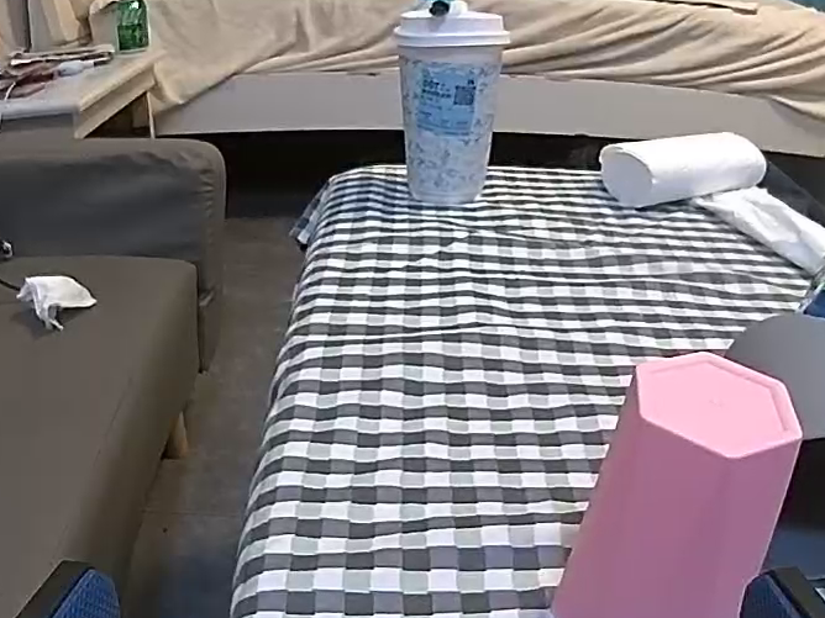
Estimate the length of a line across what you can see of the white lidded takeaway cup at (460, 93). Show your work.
Real size ≈ 7.1 cm
Endpoints: (400, 99), (496, 90)
Size in pixels = √((496 - 400)² + (99 - 90)²) = 96 px
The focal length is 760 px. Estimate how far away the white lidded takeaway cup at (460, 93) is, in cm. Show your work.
Depth = focal length · real size / size in pixels = 760 · 7.1 / 96 = 56.2 cm
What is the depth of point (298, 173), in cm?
199.3
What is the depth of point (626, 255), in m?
0.495
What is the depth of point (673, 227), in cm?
55.7
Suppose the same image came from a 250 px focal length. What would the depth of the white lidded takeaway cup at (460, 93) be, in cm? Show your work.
Depth = focal length · real size / size in pixels = 250 · 7.1 / 96 = 18.5 cm
